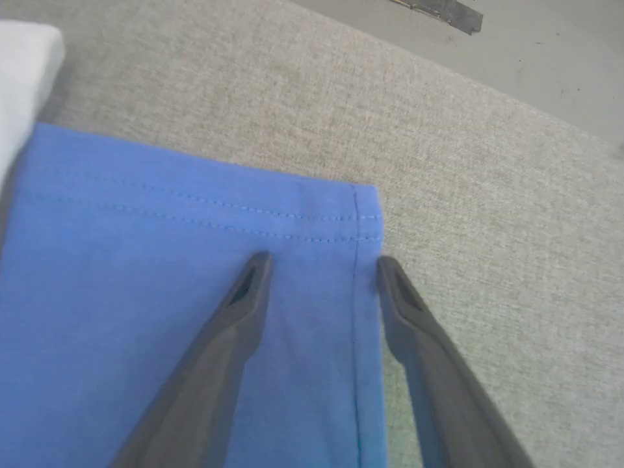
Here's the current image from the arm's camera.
Operator: Is pixel (423, 71) or is pixel (509, 82) the farther one from the camera?
Robot: Pixel (509, 82)
Operator: Out of pixel (550, 27) and pixel (383, 54), which one is the farther away?
Robot: Pixel (550, 27)
Operator: From this vantage point, how far off is pixel (428, 15)?
Robot: ~51.3 cm
